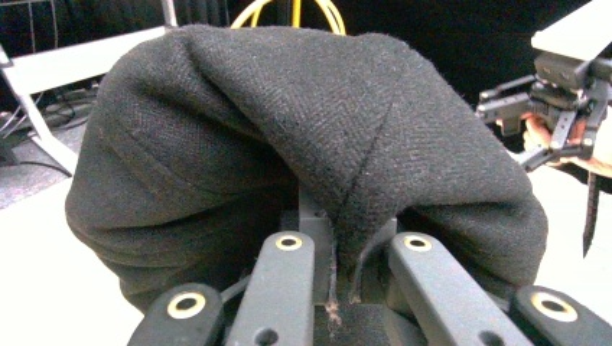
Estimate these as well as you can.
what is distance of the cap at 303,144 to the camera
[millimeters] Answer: 71 millimeters.
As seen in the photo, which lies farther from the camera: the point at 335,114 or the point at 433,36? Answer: The point at 433,36.
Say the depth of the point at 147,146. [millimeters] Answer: 80 millimeters.
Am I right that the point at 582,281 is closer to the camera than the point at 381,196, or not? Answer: No.
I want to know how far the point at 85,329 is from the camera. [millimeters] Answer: 286 millimeters.
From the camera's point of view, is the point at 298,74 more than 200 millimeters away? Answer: No.
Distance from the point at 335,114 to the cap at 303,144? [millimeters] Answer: 10 millimeters.
